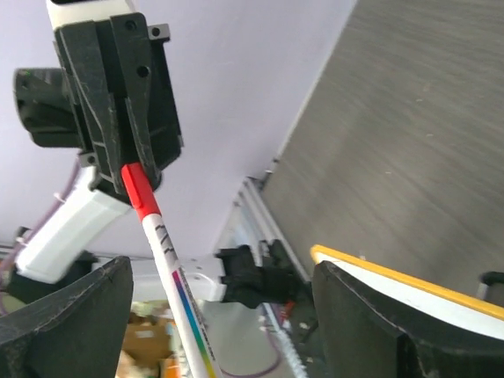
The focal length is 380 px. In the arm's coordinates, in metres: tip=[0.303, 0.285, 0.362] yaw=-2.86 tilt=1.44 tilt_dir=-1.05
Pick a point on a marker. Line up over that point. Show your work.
Marker: pixel (184, 308)
Spot straight below the gripper: (469, 302)
Offset right in the image ≈ -0.022 m
Offset up in the image ≈ -0.015 m
Image right, in the arm's axes = (cos(yaw), sin(yaw)) = (cos(-2.86), sin(-2.86)) = (-0.961, -0.278)
Image up, in the arm's axes = (-sin(yaw), cos(yaw)) = (0.278, -0.961)
Move = offset right × image right + offset up × image up = -0.022 × (-0.961, -0.278) + (-0.015) × (0.278, -0.961) = (0.017, 0.021) m
New position = tip + move = (0.303, 0.285) + (0.017, 0.021) = (0.320, 0.306) m
Length of the move = √(0.017² + 0.021²) = 0.027 m
Already lined up (within 0.02 m)? 0.027 ≥ 0.02, so no
